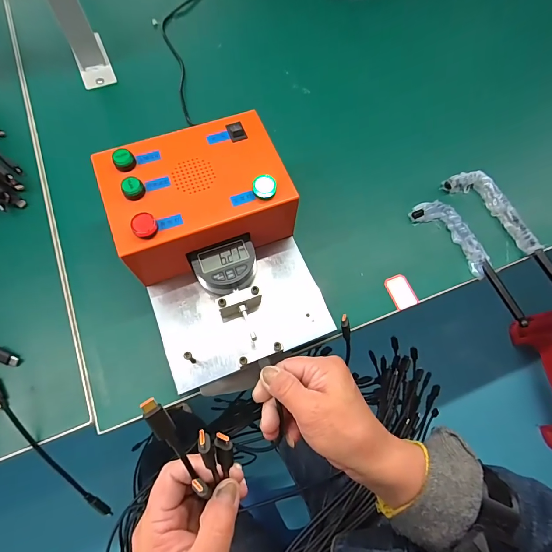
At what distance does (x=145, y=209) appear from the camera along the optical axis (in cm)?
27.5

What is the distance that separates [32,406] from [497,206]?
1.689 ft

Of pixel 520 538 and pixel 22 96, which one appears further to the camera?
pixel 22 96

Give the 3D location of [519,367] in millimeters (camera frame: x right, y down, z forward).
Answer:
(849, 320, 1206)

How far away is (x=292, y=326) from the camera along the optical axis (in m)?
0.317

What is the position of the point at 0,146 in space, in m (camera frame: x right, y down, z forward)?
(-0.314, -0.147, 0.394)

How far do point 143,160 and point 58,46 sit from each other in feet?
1.084

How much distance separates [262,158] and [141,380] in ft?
0.758

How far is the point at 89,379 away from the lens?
310 mm

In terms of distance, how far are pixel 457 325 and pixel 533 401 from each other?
1.133 feet

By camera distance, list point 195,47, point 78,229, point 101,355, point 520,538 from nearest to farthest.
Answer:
1. point 520,538
2. point 101,355
3. point 78,229
4. point 195,47

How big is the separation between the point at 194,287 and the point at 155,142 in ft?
0.435

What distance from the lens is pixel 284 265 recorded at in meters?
0.336

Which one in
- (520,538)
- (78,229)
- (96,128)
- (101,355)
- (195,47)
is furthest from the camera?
(195,47)

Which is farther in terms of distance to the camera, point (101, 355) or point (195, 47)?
point (195, 47)

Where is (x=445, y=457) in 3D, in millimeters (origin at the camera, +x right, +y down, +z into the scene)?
(129, 138, 263)

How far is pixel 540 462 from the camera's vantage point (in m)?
1.212

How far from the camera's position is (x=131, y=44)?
0.481 metres

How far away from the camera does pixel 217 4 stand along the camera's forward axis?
0.521 meters

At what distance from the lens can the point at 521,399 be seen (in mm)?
1221

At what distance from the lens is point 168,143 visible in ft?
0.992

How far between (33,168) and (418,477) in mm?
484

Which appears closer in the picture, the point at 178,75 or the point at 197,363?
the point at 197,363
